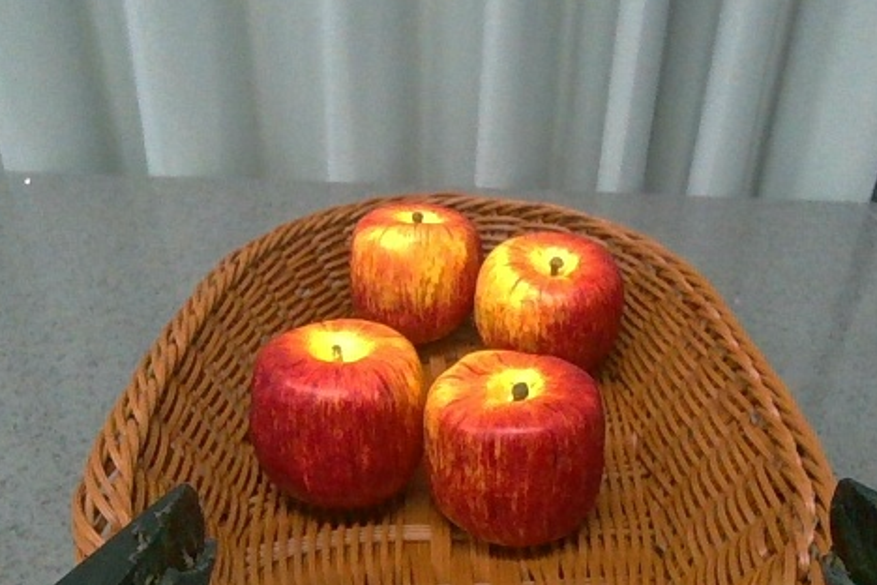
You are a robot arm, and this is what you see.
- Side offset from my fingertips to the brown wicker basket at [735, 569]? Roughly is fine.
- 9 centimetres right
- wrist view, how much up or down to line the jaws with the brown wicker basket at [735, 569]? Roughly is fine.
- 11 centimetres down
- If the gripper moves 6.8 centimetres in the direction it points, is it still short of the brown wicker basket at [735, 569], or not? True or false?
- True
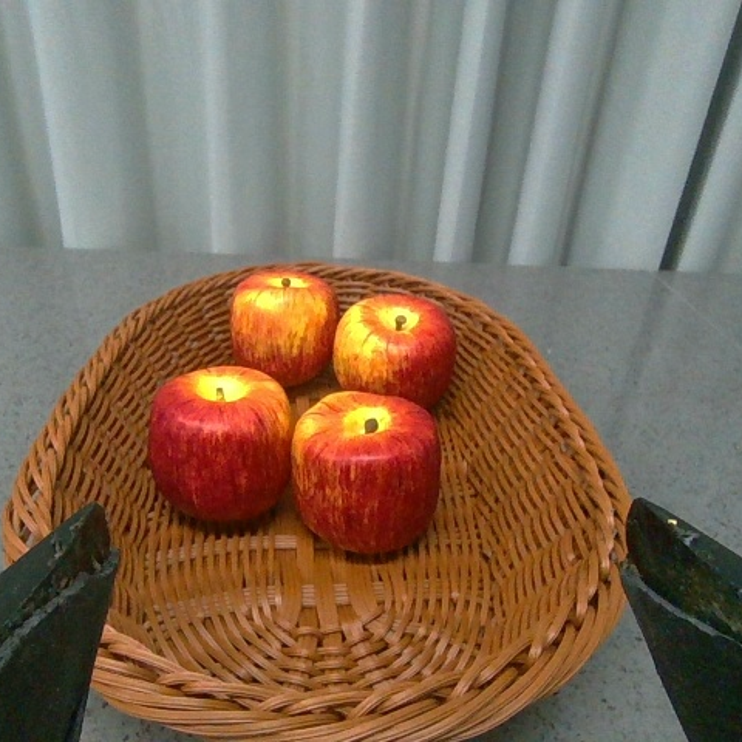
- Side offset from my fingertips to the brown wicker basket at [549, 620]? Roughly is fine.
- 6 centimetres right
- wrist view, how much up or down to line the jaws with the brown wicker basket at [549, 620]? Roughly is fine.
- 8 centimetres down
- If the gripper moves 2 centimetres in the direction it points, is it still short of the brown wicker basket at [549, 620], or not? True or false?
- True
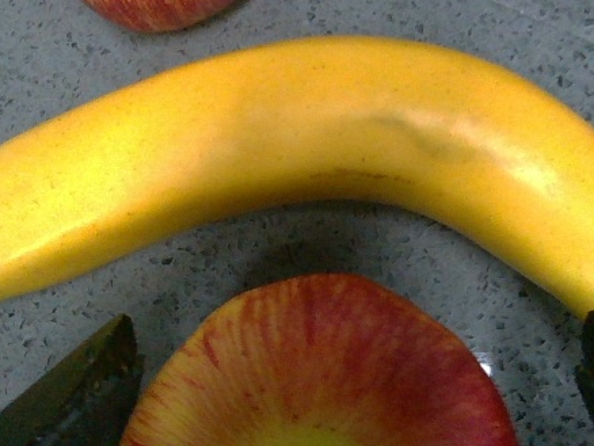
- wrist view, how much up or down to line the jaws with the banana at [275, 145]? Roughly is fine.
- 2 centimetres up
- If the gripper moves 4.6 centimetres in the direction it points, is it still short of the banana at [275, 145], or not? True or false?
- False
